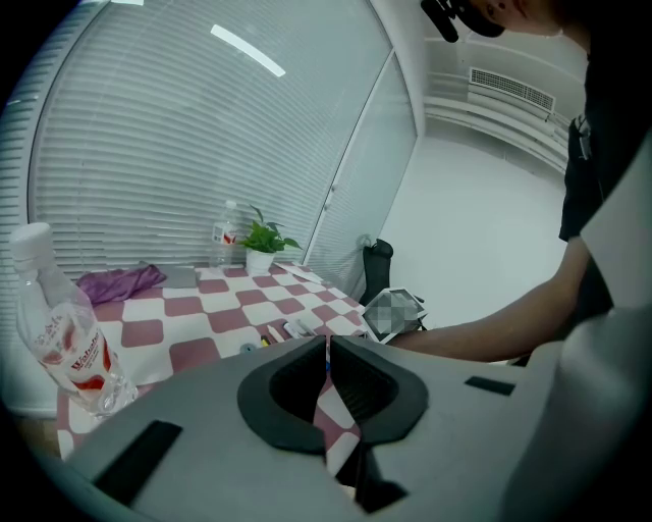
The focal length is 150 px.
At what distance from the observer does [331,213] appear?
901mm

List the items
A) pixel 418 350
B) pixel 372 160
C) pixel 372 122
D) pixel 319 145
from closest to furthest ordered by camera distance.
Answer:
pixel 418 350
pixel 319 145
pixel 372 122
pixel 372 160

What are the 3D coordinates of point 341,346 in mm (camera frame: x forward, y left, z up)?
(91, -9, -55)

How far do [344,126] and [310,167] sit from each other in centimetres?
31.7

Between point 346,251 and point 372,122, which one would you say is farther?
point 346,251

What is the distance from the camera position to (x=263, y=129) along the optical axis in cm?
40.9

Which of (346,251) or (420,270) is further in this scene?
(420,270)

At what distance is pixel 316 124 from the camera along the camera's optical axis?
0.538 metres

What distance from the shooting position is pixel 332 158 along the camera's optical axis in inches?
27.49

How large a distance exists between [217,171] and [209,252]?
271 mm

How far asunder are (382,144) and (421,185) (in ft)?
2.700

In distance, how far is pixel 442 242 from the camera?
1.419m

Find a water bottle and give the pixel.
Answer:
(60, 335)

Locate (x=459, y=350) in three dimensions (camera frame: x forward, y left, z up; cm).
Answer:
(14.6, -17.3, -11.7)

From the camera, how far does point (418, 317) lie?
0.643 ft

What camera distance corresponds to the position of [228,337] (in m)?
0.256

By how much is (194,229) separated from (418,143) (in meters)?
2.277

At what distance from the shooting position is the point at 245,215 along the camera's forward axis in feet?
1.697
